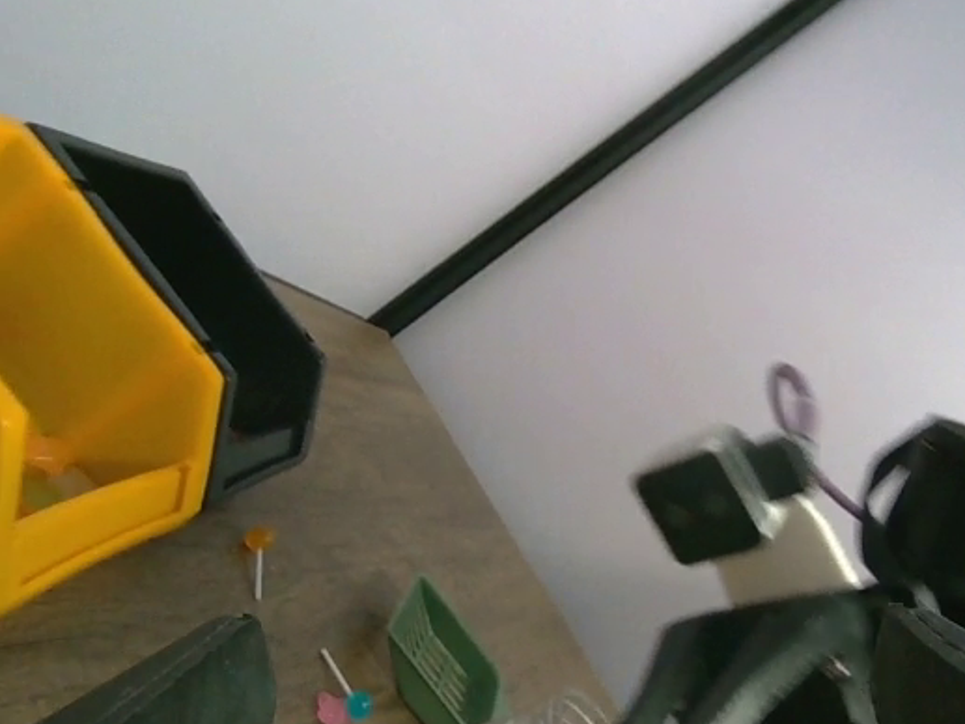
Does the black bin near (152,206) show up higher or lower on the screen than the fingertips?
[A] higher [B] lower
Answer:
A
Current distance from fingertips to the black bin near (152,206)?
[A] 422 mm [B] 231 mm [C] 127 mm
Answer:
A
